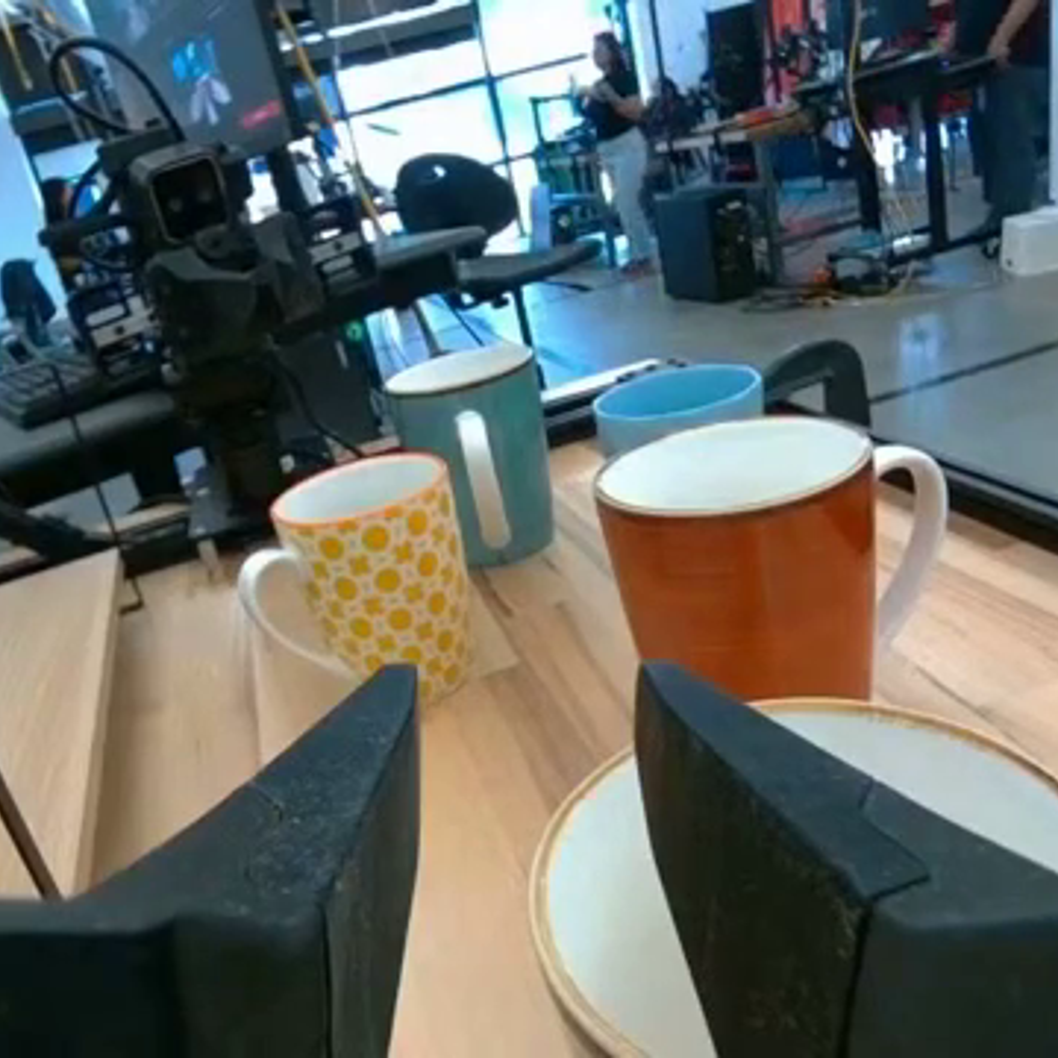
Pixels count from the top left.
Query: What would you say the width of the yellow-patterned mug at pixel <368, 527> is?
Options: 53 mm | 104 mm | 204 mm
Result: 104 mm
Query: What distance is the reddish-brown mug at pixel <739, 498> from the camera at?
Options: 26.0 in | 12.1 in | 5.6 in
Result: 12.1 in
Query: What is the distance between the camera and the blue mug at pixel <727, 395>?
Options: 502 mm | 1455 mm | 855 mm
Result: 502 mm
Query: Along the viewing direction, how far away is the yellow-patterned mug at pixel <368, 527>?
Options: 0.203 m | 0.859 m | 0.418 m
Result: 0.418 m
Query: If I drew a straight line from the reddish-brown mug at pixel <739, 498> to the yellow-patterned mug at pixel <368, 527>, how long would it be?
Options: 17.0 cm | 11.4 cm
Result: 17.0 cm
